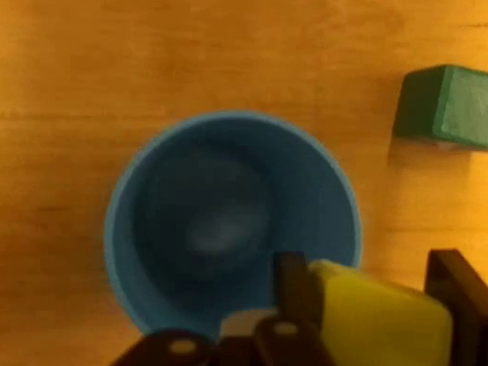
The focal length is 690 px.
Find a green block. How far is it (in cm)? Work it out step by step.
Position in the image: (465, 105)
Edges: (458, 143), (469, 68)
Size in pixels = sqrt((469 - 458)^2 + (143 - 68)^2) = 76 px
Actual size: about 3.0 cm
Depth = focal length * actual size / size in pixels = 690 * 3.0 / 76 = 27.2 cm
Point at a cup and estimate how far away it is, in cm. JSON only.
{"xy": [232, 192], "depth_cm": 31.2}
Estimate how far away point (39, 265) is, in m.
0.311
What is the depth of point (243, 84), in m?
0.312
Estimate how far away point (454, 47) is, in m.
0.323
